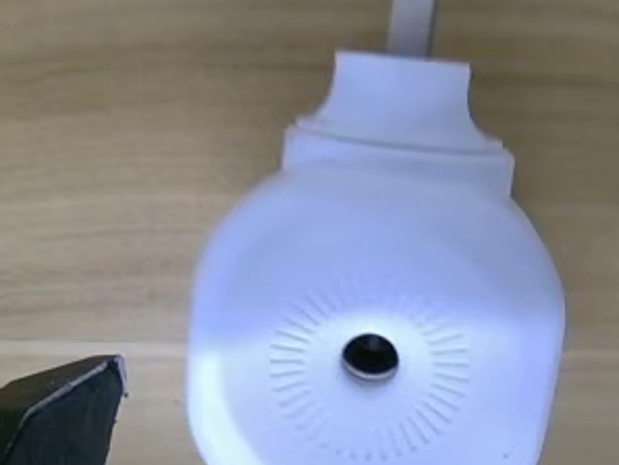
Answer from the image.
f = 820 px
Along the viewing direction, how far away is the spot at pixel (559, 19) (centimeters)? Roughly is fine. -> Approximately 15 cm.
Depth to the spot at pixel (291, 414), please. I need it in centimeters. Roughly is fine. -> Maybe 11 cm.
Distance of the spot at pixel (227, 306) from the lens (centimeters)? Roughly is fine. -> It's roughly 11 cm from the lens.
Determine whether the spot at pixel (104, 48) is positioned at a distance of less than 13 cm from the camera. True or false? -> false
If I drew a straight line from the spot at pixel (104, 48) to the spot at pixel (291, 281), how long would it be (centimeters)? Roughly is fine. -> roughly 8 cm
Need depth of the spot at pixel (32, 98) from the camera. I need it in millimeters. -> About 165 mm.
